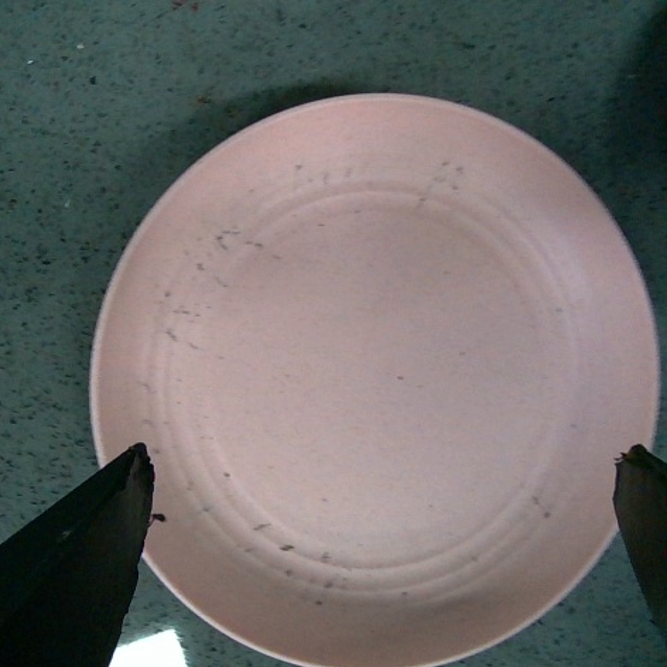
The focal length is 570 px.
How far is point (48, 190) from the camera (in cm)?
22.5
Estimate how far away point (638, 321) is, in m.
0.229
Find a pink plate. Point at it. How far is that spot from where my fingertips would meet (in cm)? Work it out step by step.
Where the fingertips would meet: at (382, 466), depth ≈ 10.2 cm
Pink plate: at (376, 342), depth ≈ 24.0 cm
Forward = object depth − fingertip depth = 24.0 − 10.2 = 13.8 cm
Right of the fingertips ≈ 1.0 cm
Down from the fingertips ≈ -2.3 cm
Total distance = √(forward² + right² + down²) = √(13.8² + 1.0² + (-2.3)²) = 14.0 cm
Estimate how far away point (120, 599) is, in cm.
8.8
